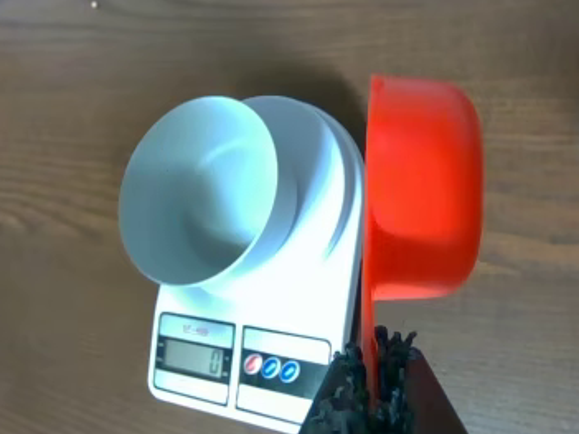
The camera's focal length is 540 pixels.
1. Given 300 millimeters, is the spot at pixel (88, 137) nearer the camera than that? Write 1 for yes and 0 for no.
0
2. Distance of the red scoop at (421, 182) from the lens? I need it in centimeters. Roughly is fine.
10 centimeters
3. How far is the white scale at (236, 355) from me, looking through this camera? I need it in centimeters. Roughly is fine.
37 centimeters
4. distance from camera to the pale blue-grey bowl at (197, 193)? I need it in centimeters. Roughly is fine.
39 centimeters
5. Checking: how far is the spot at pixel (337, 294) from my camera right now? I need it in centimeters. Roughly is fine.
34 centimeters
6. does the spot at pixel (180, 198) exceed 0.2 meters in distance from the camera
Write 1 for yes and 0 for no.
1
